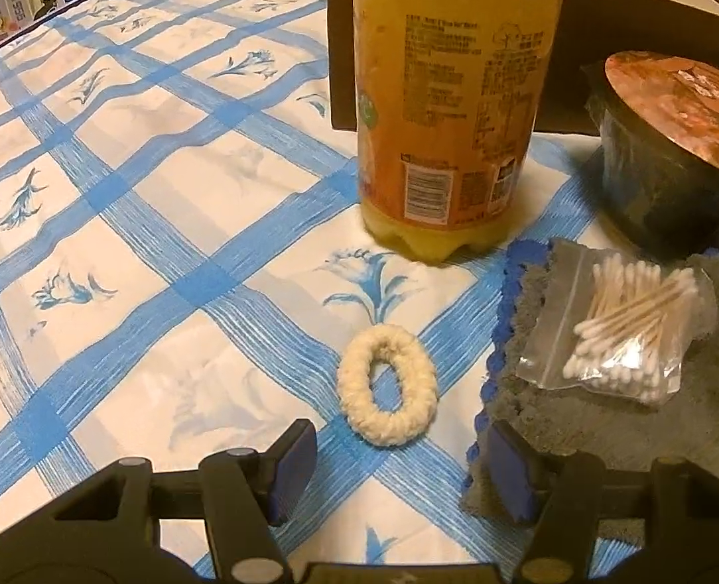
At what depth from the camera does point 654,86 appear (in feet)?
0.69

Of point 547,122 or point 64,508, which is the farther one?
point 547,122

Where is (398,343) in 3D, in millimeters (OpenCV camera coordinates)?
(16, 21, 205)

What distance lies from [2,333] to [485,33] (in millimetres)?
276

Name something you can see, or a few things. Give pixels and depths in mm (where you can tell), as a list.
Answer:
- orange juice bottle (456, 63): 165 mm
- cream fluffy hair tie (387, 386)
- brown open box (649, 23): 240 mm

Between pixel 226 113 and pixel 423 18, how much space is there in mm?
221

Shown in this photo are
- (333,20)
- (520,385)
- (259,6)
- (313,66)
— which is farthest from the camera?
(259,6)

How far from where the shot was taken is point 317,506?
17.5cm

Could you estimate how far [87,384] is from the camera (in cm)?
20.6

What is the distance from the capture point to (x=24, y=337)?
222 mm

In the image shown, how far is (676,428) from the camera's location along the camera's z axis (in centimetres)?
17.4

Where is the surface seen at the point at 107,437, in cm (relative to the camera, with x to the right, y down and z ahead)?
(-11.2, 6.2, 19.1)

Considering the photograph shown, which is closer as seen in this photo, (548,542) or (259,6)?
(548,542)

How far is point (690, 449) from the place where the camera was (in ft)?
0.55

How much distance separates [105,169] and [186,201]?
0.273ft

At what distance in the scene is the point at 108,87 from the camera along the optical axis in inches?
14.93

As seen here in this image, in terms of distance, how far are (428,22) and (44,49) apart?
1.885ft

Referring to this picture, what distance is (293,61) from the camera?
0.39 meters
